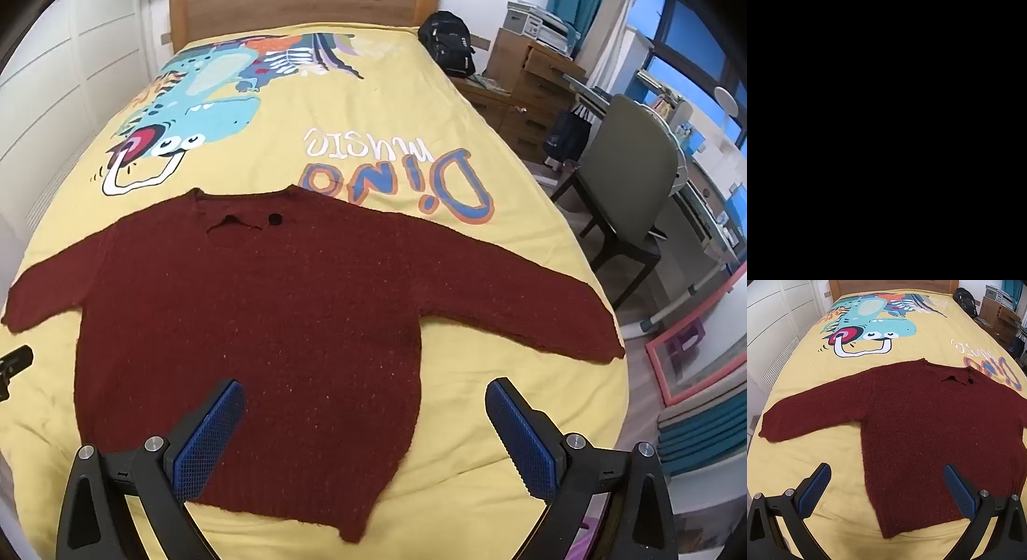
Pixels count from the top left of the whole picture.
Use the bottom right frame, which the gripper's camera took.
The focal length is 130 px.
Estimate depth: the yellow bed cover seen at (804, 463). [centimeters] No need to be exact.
Estimated at 29 centimeters.
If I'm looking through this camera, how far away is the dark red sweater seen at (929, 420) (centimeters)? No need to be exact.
Looks like 31 centimeters.
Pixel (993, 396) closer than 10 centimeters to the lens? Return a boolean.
False
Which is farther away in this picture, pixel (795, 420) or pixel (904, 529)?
Pixel (795, 420), by depth.
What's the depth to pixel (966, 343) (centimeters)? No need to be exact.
Close to 51 centimeters.
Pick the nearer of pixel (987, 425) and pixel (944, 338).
Pretty sure it's pixel (987, 425).
